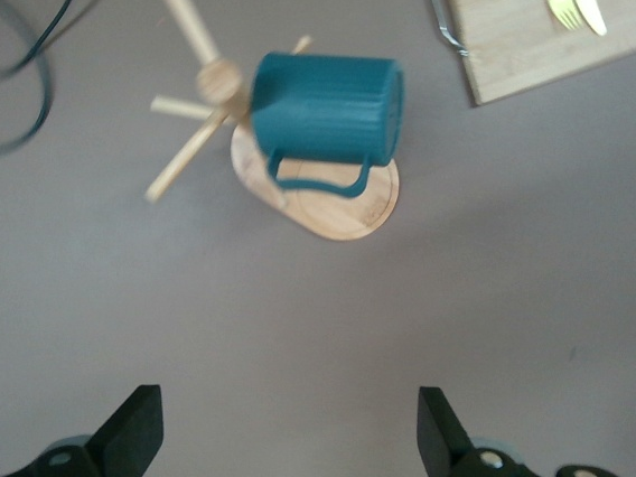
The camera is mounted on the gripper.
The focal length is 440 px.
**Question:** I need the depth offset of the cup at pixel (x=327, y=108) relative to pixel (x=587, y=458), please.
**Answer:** Just about -308 millimetres.

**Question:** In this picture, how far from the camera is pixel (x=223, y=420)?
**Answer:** About 583 millimetres from the camera.

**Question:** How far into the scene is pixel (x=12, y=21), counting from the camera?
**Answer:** 521 millimetres.

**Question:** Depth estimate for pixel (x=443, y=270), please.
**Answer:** 572 millimetres from the camera.

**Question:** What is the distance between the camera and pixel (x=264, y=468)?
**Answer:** Looks like 593 millimetres.

